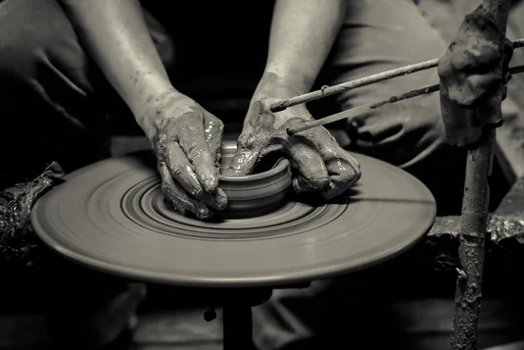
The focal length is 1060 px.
Is the small clay pot at x=255, y=186 small enough across to fit a 30 mm opening?
(A) No (B) Yes
A
Please report the distance between the lens and the spinning wheel head at x=228, y=247.
(A) 1763 mm (B) 969 mm (C) 5840 mm (D) 3209 mm
B
What is the real-world size of the spinning wheel head at x=228, y=247 at its longest?
(A) 370 mm (B) 1027 mm (C) 1710 mm (D) 617 mm
A
Checking: how far is the wooden stick tool at x=387, y=76 from my camera right now?
(A) 479 mm (B) 950 mm (C) 242 mm (D) 1883 mm
B
